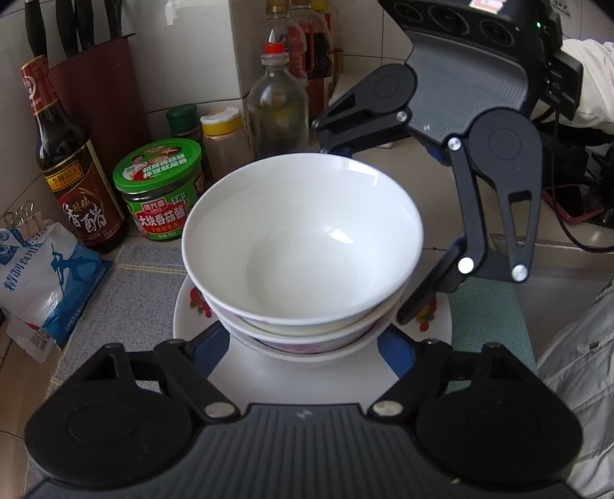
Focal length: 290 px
Please identify which of the spot at pixel (222, 158) and the spot at pixel (140, 303) is nearest the camera. Answer in a sentence.
Between the spot at pixel (222, 158) and the spot at pixel (140, 303), the lens is nearest to the spot at pixel (140, 303).

Depth of the spot at pixel (111, 159) from the viewer? [cm] Answer in a sentence.
The spot at pixel (111, 159) appears at a camera distance of 26.6 cm.

The spot at pixel (406, 235) is less than 21 cm from camera, true?
Yep.

Tell me the distance between the camera and the spot at pixel (464, 284). [cm] Answer in a sentence.
The spot at pixel (464, 284) has a depth from the camera of 23.4 cm.

